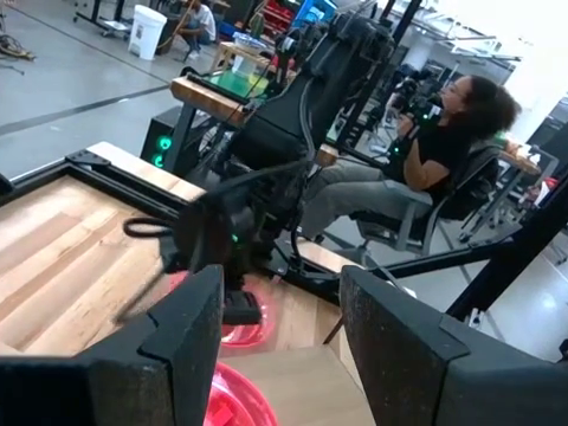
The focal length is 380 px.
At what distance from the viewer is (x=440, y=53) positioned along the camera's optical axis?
4.763m

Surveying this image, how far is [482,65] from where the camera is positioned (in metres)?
4.686

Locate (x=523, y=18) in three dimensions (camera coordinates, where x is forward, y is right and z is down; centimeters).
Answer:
(440.5, 260.9, -213.1)

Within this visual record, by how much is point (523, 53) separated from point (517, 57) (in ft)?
0.207

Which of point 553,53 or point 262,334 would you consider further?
point 553,53

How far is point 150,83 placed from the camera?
4.424 m

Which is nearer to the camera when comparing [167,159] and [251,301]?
[251,301]

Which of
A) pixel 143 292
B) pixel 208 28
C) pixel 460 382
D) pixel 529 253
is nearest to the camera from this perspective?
pixel 460 382

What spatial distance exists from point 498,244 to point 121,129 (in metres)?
3.084

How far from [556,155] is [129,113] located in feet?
14.696

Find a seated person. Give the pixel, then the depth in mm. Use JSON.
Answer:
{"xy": [439, 154], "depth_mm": 1850}

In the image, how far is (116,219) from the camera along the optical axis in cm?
61.3

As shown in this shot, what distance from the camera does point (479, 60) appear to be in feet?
15.315

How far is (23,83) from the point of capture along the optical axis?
9.830 ft

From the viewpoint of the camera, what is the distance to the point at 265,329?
554 mm

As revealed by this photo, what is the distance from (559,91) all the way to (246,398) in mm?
5391

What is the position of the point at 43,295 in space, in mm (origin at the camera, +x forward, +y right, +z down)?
(432, -288, 98)

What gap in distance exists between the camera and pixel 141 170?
2.480 ft
